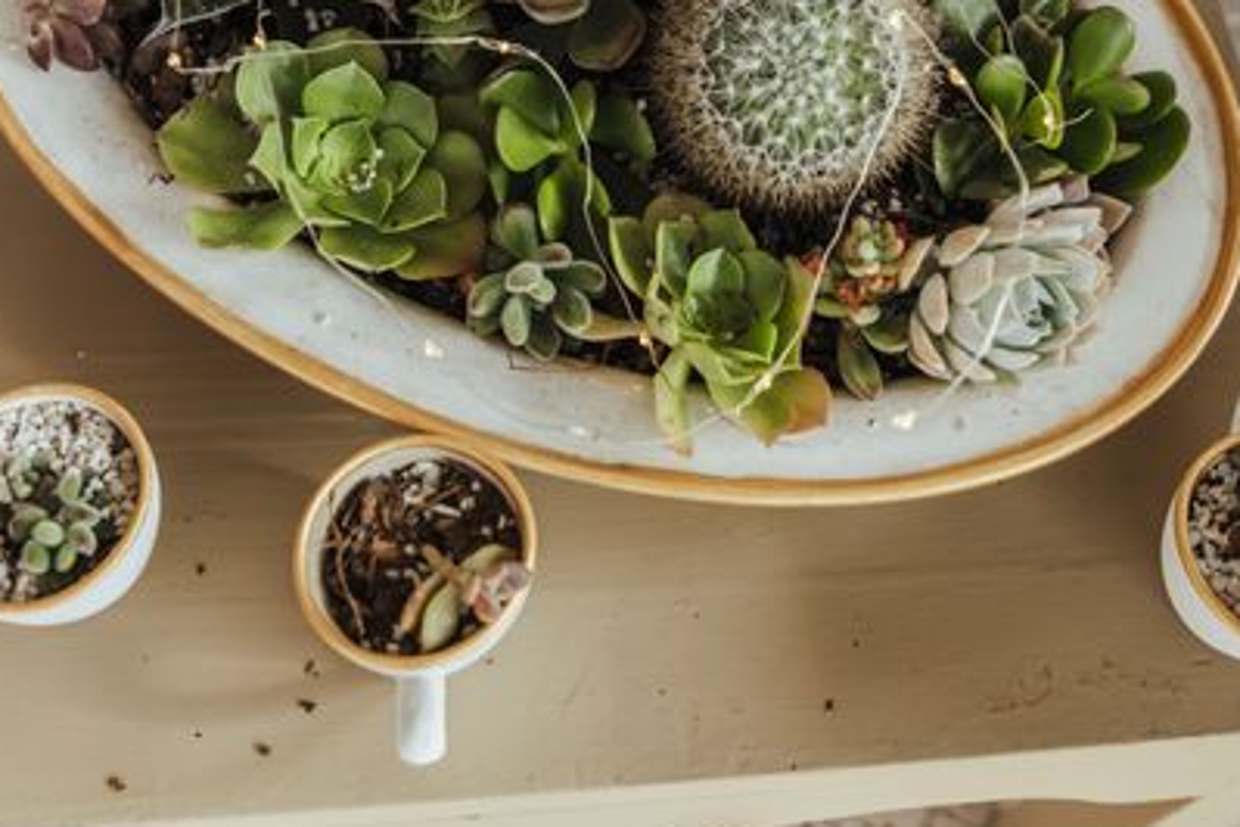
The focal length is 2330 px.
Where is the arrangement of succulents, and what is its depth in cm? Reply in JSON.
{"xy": [576, 13], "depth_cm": 63.8}
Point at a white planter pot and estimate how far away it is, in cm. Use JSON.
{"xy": [1188, 576], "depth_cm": 63.7}
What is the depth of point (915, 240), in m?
0.633
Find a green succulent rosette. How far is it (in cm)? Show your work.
Pixel: (334, 163)
Edges: (178, 113), (480, 212)
Apparent size = √((480 - 178)² + (212 - 113)²) = 318 px
Actual size ≈ 8.6 cm
Depth = focal length · actual size / apparent size = 2330 · 8.6 / 318 = 63.0 cm
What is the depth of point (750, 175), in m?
0.630
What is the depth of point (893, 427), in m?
0.623
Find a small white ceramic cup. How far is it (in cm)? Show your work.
Pixel: (408, 666)
Edges: (402, 436), (417, 766)
Apparent size = √((417 - 402)² + (766 - 436)²) = 330 px
Actual size ≈ 8.7 cm
Depth = focal length · actual size / apparent size = 2330 · 8.7 / 330 = 61.4 cm
